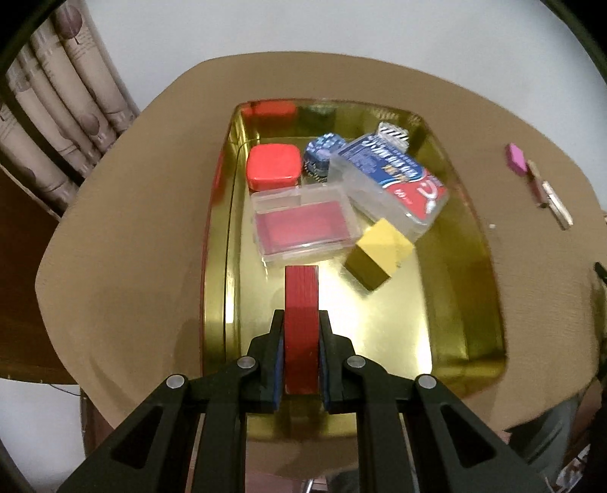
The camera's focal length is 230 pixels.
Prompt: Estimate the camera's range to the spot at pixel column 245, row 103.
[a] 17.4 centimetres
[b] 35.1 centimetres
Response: [a] 17.4 centimetres

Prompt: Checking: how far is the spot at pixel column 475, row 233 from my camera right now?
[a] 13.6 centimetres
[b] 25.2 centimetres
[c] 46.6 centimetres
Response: [a] 13.6 centimetres

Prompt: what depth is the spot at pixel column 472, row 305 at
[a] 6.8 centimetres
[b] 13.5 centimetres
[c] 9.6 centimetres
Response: [b] 13.5 centimetres

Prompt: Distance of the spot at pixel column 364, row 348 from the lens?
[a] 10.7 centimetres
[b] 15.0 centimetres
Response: [b] 15.0 centimetres

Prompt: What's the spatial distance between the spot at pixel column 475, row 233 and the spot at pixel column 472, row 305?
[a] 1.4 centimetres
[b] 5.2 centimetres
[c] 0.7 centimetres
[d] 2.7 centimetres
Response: [b] 5.2 centimetres

